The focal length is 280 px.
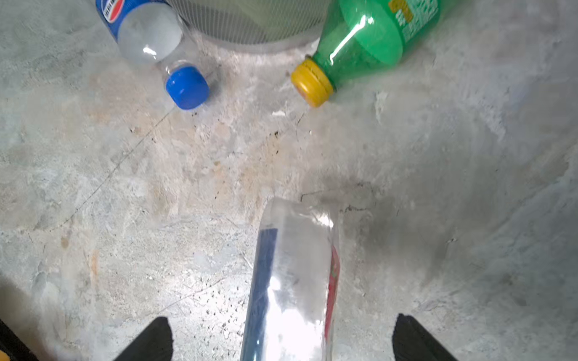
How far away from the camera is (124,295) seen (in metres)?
0.249

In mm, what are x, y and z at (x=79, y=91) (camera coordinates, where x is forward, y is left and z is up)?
(292, 223, 89)

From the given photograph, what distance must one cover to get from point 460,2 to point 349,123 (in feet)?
0.381

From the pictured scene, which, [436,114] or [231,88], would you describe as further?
[231,88]

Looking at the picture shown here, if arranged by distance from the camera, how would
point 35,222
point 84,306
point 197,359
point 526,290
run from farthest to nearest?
1. point 35,222
2. point 84,306
3. point 197,359
4. point 526,290

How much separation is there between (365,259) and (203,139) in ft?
0.532

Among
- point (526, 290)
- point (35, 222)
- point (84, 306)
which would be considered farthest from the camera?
point (35, 222)

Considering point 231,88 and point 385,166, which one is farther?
point 231,88

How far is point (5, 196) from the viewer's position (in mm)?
297

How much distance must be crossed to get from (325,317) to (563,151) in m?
0.182

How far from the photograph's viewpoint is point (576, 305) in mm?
177

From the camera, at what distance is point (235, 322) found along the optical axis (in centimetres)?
22.3

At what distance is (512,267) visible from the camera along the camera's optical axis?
18.7 centimetres

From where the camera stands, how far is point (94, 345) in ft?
0.818

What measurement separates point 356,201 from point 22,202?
0.339 meters

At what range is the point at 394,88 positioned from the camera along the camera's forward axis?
217mm

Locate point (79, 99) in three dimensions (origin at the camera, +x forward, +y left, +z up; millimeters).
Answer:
(290, 221, 80)

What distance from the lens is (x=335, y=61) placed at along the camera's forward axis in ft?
0.610

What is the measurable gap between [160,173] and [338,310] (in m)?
0.184

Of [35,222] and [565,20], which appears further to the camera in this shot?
[35,222]

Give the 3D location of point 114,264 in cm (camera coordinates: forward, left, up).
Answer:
(25.5, 15.8, -7.1)

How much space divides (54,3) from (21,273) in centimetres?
28.5

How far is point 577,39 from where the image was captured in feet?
0.635
